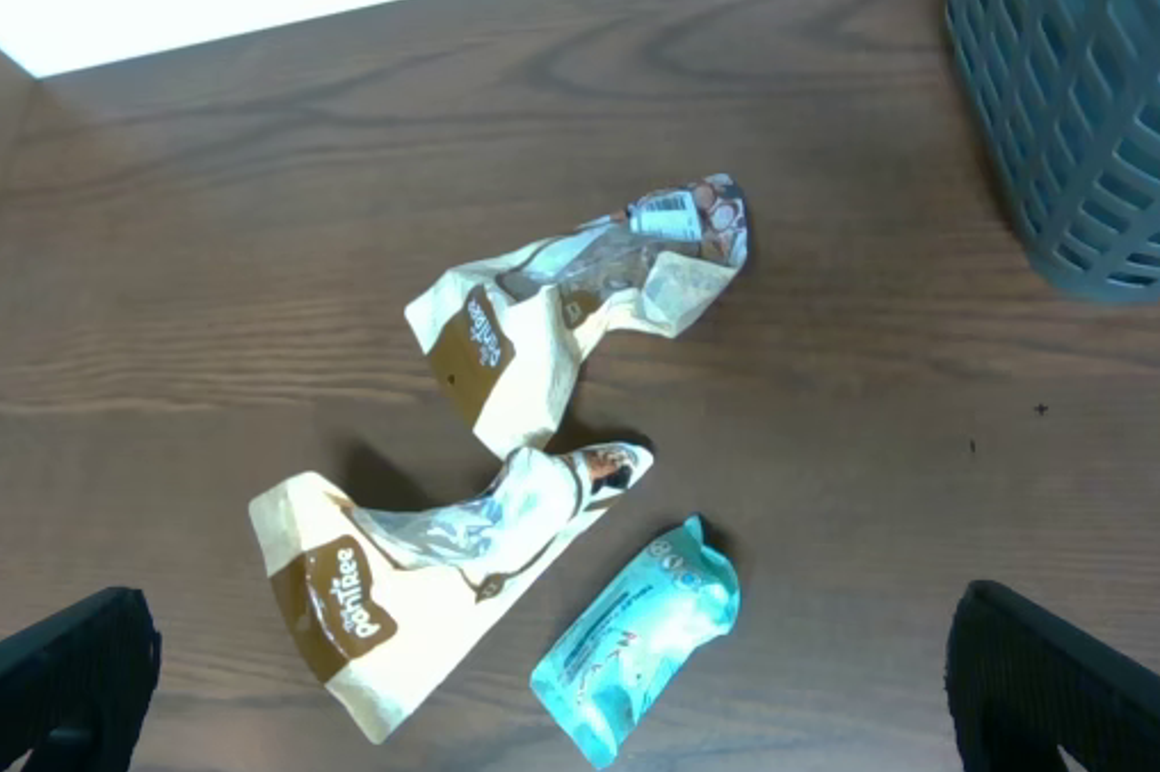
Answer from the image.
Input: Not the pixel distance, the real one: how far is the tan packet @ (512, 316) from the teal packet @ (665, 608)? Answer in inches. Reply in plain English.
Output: The actual distance between the tan packet @ (512, 316) and the teal packet @ (665, 608) is close to 6.9 in.
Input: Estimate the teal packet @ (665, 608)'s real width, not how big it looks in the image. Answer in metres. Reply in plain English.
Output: The width across the teal packet @ (665, 608) works out to 0.052 m.
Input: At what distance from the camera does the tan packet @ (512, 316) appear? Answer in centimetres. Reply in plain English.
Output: Relative to the camera, the tan packet @ (512, 316) sits at a depth of 41.9 cm.
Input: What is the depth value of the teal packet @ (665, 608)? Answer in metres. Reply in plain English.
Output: The teal packet @ (665, 608) is at a depth of 0.352 m.
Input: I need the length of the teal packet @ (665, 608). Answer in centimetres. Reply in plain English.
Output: Tip to tip, the teal packet @ (665, 608) measures about 11.3 cm.
